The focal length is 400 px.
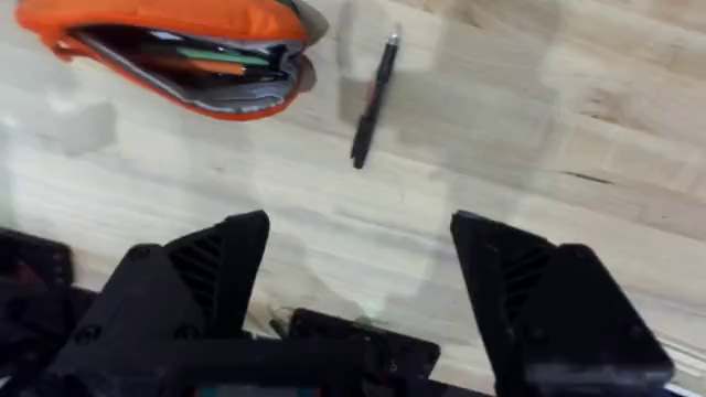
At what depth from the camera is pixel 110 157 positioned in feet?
1.474

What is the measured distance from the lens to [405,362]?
545mm

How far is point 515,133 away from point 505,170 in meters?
0.040

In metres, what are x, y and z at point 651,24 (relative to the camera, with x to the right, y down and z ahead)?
(0.248, -0.143, 0.341)

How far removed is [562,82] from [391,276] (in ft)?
0.918

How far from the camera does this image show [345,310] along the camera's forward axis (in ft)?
1.730

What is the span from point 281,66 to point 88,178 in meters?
0.287

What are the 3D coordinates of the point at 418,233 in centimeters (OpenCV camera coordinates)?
(6.9, 4.6, 46.0)

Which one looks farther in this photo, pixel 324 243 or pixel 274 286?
pixel 274 286

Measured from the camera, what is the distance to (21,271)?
20.58 inches

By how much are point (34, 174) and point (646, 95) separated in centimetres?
65.2

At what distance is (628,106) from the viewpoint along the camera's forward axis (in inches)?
14.71

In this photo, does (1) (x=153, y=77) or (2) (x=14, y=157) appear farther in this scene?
(2) (x=14, y=157)

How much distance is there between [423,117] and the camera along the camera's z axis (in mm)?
396

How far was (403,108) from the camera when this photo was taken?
1.292ft

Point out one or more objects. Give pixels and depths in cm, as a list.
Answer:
- pen (374, 100): 38.6 cm

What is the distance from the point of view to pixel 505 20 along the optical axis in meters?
0.349

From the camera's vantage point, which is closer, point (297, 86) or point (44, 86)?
point (297, 86)
